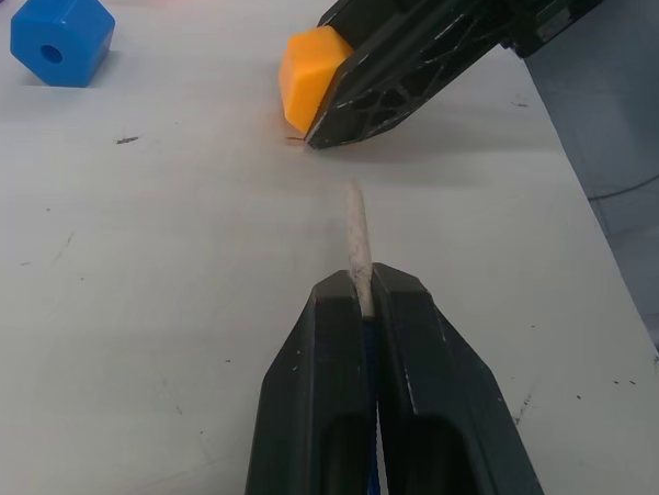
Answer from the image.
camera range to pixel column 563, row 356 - 11.5 centimeters
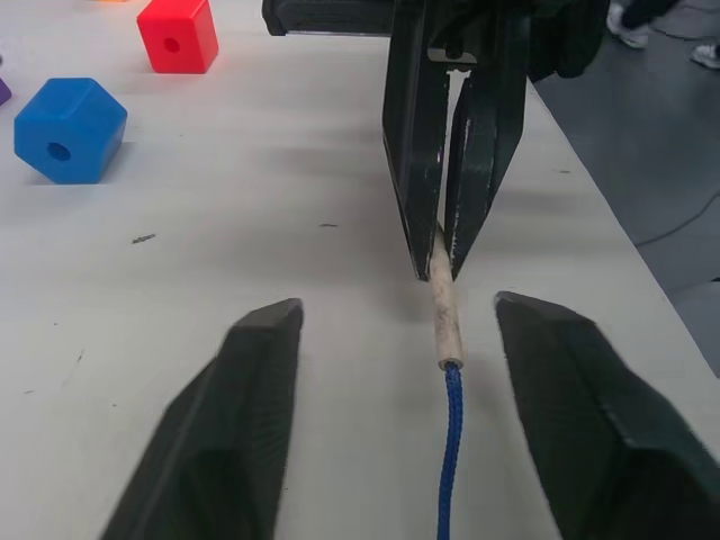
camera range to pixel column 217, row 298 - 13.1 centimeters
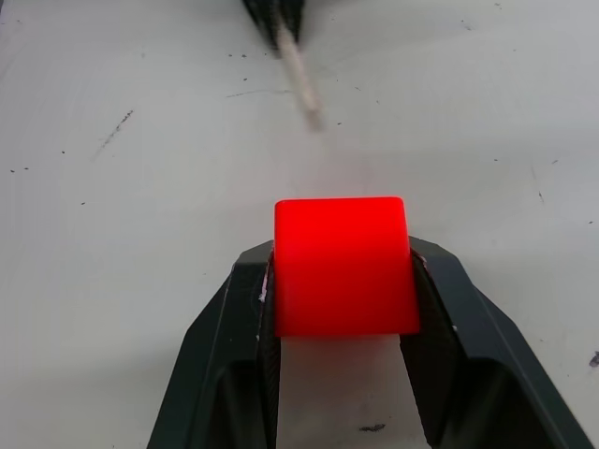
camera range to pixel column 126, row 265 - 10.2 centimeters
